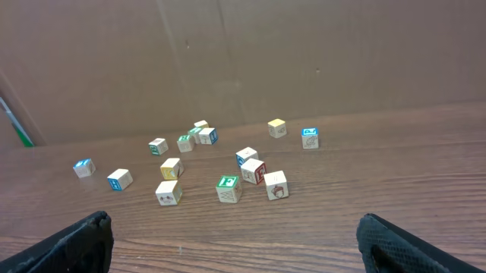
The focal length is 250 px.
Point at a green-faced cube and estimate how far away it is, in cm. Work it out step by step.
Position in the image: (228, 186)
Edge pixels: (228, 176), (228, 202)
Apparent span = 202 - 176 = 26 px
True span ≈ 4.0 cm
Distance from the camera = focal length × true span / apparent span = 250 × 4.0 / 26 = 38.5 cm
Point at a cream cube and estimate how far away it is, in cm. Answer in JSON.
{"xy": [277, 129], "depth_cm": 54.2}
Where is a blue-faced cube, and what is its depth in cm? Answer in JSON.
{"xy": [85, 167], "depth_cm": 56.5}
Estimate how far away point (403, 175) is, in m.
0.36
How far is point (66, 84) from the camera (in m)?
0.75
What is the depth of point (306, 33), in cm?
53.1
